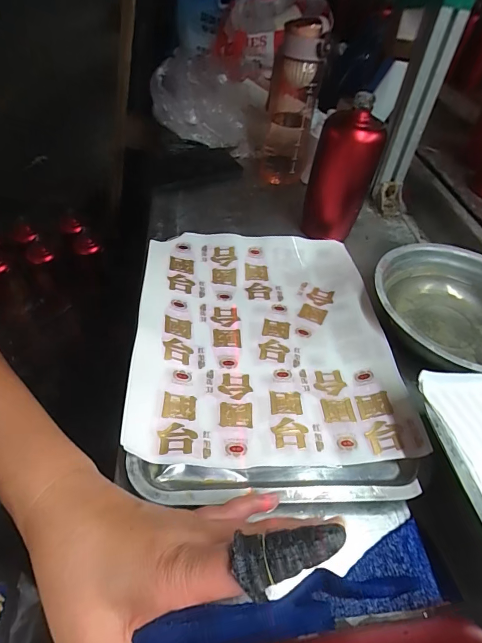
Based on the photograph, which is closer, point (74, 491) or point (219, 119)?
point (74, 491)

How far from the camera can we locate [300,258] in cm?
50.8

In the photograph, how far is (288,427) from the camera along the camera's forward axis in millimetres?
347

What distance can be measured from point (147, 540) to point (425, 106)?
639mm

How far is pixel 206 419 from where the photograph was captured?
0.344 meters

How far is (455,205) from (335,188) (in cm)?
22.6

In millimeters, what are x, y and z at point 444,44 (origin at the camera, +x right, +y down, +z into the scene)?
(272, -370, 499)

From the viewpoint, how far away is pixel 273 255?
1.665ft

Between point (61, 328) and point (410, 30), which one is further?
point (61, 328)

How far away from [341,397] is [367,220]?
36.2 centimetres

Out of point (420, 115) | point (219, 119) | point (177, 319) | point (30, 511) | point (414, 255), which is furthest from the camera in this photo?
point (219, 119)

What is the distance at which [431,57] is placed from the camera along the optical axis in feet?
1.671

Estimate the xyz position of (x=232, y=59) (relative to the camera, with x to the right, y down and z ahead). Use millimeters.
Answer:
(-18, -551, 786)

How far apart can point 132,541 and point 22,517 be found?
6.2cm

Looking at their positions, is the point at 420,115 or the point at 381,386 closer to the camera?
the point at 381,386

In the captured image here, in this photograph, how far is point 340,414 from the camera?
361mm

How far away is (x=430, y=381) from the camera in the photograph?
32.0cm

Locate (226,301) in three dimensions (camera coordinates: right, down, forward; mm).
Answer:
(-17, -25, 454)

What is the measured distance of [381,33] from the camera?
0.822m

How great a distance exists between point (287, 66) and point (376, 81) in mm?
274

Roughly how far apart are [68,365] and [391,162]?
0.855 meters

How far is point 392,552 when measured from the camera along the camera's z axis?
287mm

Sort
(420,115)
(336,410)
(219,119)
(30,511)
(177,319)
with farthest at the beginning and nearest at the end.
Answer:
(219,119), (420,115), (177,319), (336,410), (30,511)
